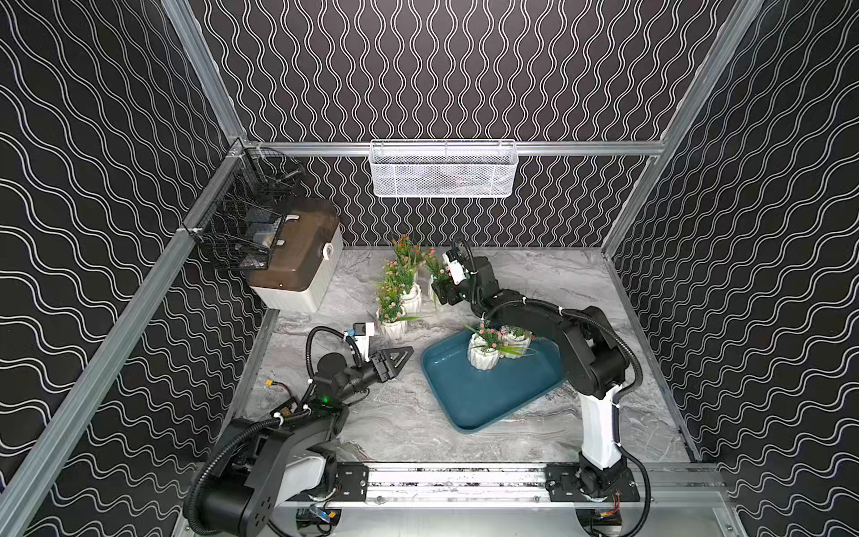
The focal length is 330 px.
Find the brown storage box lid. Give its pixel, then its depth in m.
(313, 221), 1.011 m
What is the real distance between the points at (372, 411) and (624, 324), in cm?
78.9
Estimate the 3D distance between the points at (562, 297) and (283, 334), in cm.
88.1
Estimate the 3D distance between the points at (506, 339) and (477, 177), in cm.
46.9
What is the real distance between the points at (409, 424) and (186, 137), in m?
0.850
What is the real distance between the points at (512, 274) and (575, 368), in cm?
62.9
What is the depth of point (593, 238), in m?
1.235
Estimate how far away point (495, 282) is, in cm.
78.9
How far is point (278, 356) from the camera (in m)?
0.969
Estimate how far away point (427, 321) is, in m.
1.035
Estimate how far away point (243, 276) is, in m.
0.972
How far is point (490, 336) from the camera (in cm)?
87.9
